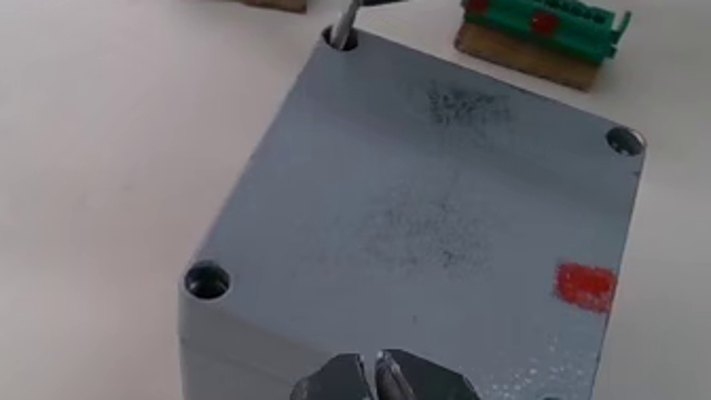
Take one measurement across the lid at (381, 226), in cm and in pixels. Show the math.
Physical span ~ 6.8 cm
Opposite edges: (241, 177), (608, 307)
Apparent span = sqrt((608 - 241)**2 + (307 - 177)**2) = 389 px
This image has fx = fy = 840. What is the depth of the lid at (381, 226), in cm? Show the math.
Depth = focal length * physical span / apparent span = 840 * 6.8 / 389 = 14.7 cm
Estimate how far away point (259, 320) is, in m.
0.134
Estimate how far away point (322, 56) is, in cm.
16.4
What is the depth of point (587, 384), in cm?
13.6
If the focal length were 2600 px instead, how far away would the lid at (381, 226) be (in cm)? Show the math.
Depth = focal length * physical span / apparent span = 2600 * 6.8 / 389 = 45.4 cm
